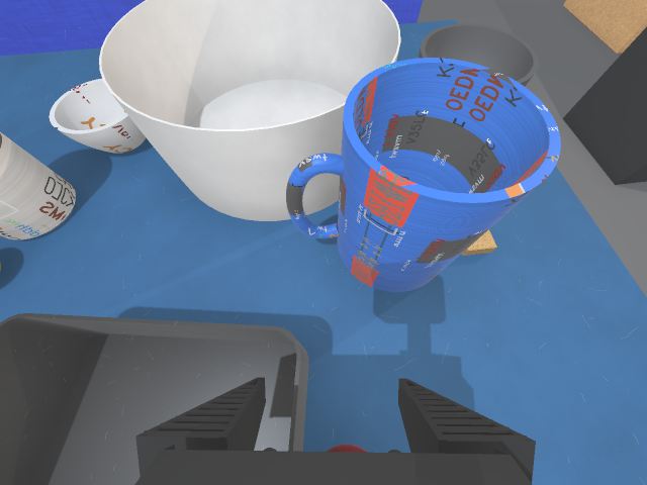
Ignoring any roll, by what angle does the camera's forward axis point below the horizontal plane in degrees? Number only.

63

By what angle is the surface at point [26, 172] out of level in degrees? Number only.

90

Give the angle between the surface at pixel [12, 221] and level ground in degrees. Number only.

90

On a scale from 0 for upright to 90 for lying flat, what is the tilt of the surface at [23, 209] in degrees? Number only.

0

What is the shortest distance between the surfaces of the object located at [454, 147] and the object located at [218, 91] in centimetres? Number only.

1

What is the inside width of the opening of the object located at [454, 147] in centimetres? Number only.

8

